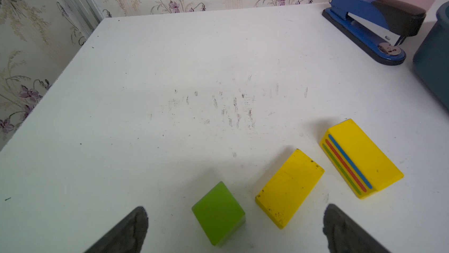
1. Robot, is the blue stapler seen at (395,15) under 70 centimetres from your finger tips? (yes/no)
yes
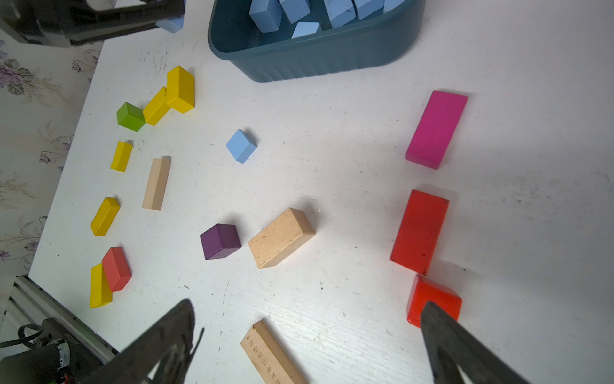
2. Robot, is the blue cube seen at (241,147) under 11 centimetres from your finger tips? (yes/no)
no
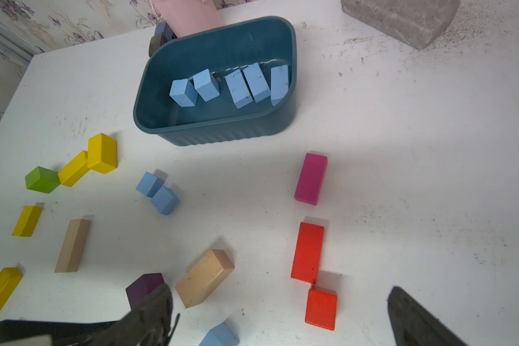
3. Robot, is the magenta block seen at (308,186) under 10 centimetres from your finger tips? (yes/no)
no
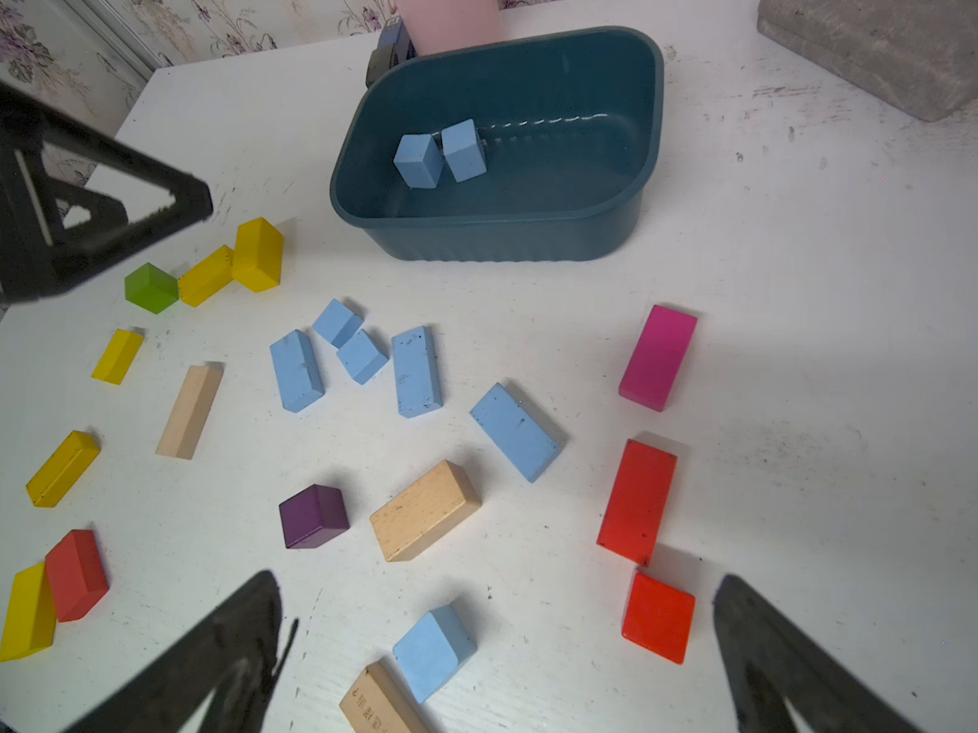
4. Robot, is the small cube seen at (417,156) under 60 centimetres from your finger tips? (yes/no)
yes
